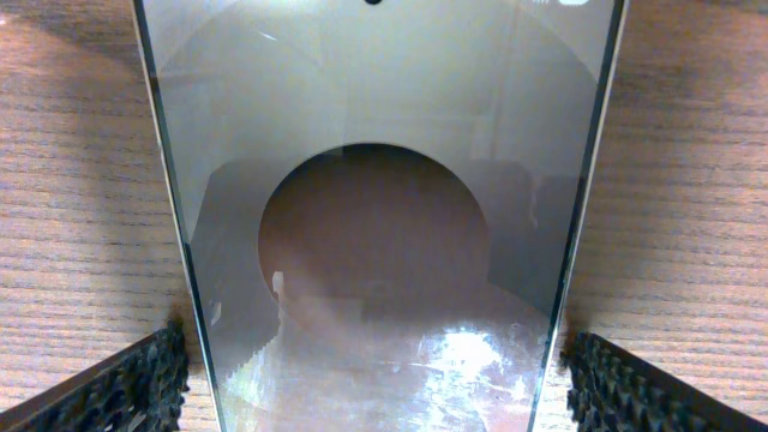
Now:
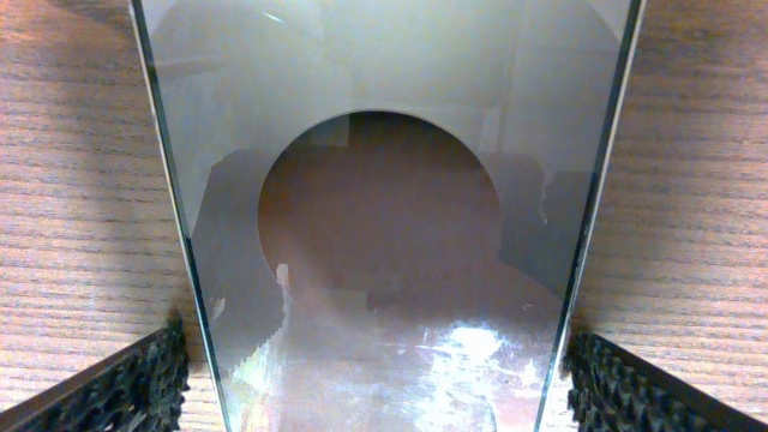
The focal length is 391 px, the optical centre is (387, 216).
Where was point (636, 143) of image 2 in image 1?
[617, 170]
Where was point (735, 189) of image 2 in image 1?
[710, 212]
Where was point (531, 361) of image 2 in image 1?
[520, 377]
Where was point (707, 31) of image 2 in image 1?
[679, 68]
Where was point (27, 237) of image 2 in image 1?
[32, 259]
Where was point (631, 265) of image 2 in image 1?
[615, 284]
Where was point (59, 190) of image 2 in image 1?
[65, 214]
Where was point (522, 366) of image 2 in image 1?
[512, 382]
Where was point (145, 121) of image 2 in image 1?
[150, 150]
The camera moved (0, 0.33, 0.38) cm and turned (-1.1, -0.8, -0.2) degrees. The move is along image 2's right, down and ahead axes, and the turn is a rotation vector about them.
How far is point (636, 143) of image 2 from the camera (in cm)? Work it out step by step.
Match in image 1: (617, 170)
Lens distortion: small
Corrected for the turn = (617, 170) rotated by (1.1, 0.8, 0.2) degrees = (625, 163)
Parallax in y = 163 - 143 = 20 px
Pixels from centre = 163 - 216 = -53 px
Depth = (focal length × move down - pixels from centre × move ahead) / parallax = (391 × 0.33 - (-53) × 0.38) / 20 = (129.03 - (-20.14)) / 20 = 149.17 / 20 = 7.5 cm
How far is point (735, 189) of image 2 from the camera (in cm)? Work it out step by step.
Match in image 1: (710, 212)
Lens distortion: small
Corrected for the turn = (710, 212) rotated by (1.1, 0.8, 0.2) degrees = (719, 206)
Parallax in y = 206 - 189 = 17 px
Pixels from centre = 206 - 216 = -10 px
Depth = (focal length × move down - pixels from centre × move ahead) / parallax = (391 × 0.33 - (-10) × 0.38) / 17 = (129.03 - (-3.8)) / 17 = 132.83 / 17 = 7.8 cm
